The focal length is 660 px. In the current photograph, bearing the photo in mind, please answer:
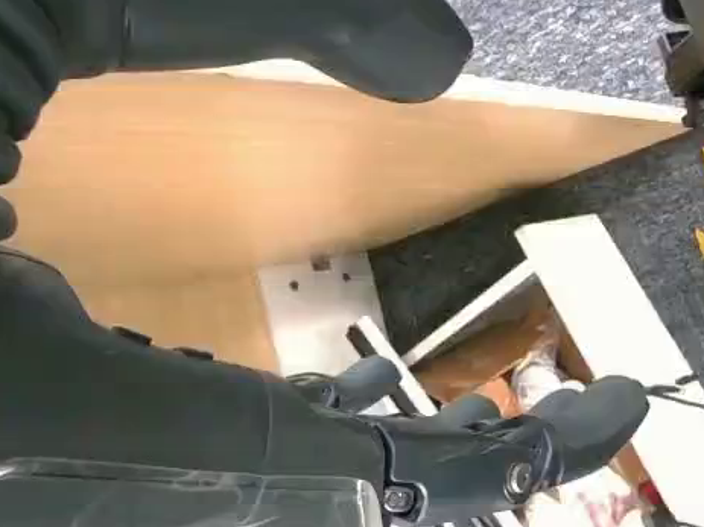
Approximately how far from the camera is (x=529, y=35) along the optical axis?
610mm

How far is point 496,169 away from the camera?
492 millimetres

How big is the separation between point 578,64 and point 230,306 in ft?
1.398

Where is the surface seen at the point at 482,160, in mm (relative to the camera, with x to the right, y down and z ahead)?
(91, -72, 449)

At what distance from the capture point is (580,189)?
0.588 m

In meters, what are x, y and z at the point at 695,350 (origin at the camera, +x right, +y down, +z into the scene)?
(0.290, 0.075, 0.519)

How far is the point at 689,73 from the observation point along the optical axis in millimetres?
191

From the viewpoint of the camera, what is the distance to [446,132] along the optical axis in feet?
1.174

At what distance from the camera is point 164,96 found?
9.40 inches

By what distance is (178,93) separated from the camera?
23.6cm

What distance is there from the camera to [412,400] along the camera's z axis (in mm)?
588

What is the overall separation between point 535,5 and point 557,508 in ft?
1.514

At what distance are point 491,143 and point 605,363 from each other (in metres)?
0.200

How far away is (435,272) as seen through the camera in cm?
73.1

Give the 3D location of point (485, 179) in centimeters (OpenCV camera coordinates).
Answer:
(10.8, -6.7, 52.0)

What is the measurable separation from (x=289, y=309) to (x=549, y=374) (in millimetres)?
322
